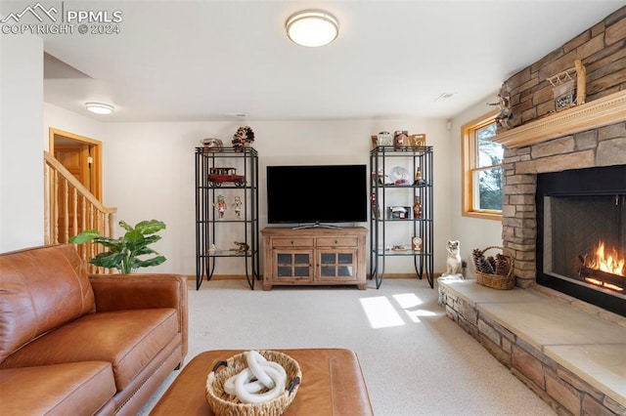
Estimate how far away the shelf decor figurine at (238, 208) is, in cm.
413.5
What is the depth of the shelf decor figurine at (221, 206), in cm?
405.5
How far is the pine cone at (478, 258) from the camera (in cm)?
282.6
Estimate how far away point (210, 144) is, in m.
3.846
